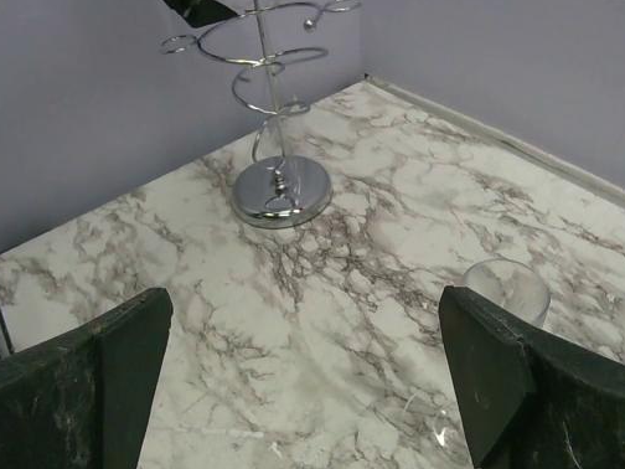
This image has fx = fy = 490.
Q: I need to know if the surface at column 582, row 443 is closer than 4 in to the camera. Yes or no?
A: yes
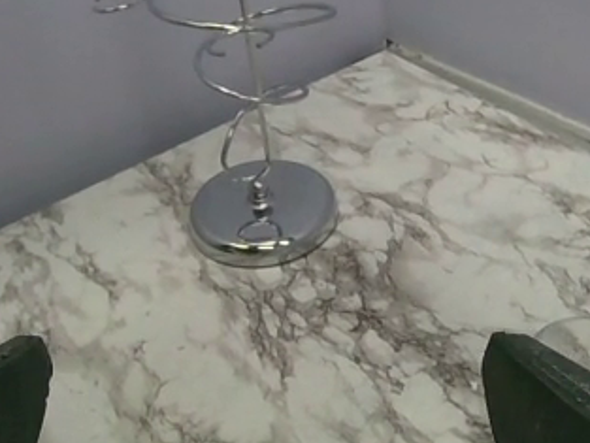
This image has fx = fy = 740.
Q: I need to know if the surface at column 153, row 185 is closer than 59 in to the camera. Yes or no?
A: yes
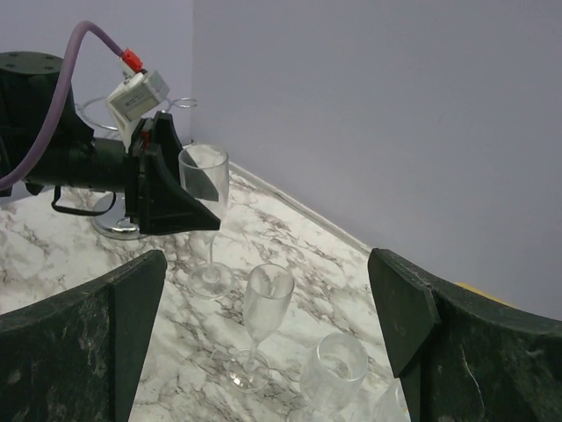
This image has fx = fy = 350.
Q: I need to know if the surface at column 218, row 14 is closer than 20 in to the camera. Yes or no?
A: no
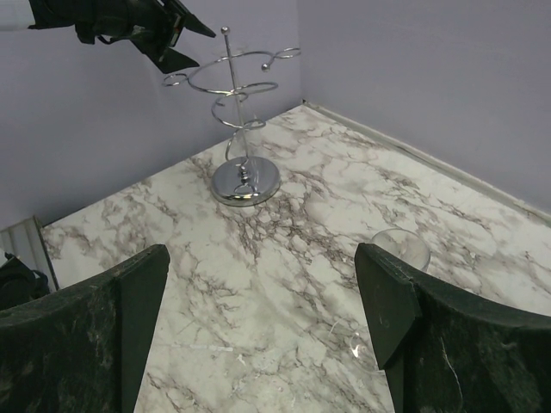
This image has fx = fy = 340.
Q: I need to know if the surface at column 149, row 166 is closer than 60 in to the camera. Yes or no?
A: yes
